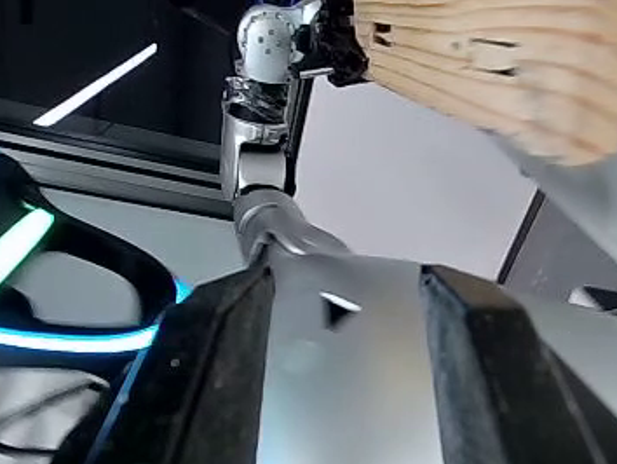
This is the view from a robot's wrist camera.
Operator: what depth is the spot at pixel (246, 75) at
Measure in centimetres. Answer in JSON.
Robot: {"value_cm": 55.7}
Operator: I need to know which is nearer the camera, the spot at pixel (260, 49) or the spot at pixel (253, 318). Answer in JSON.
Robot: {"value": "spot at pixel (253, 318)"}
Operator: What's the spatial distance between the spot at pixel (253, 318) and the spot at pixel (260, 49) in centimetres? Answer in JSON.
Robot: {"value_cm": 49.3}
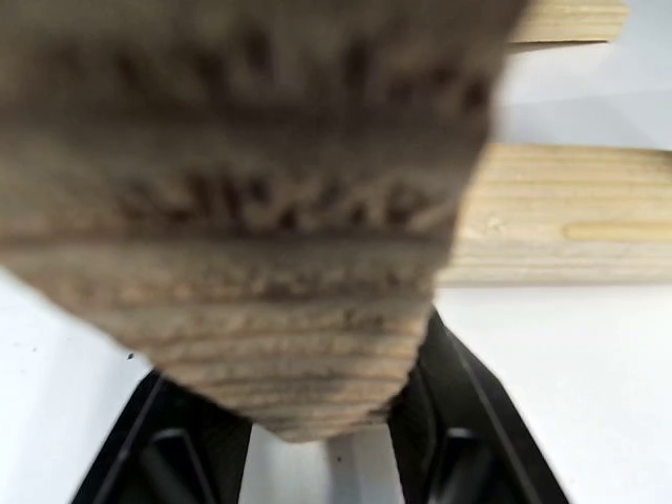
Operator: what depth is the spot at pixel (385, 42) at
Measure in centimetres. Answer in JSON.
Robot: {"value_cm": 3.1}
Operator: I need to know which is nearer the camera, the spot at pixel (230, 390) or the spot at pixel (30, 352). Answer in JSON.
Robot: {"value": "spot at pixel (230, 390)"}
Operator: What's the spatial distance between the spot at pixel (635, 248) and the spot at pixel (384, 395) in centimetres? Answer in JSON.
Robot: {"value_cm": 8.5}
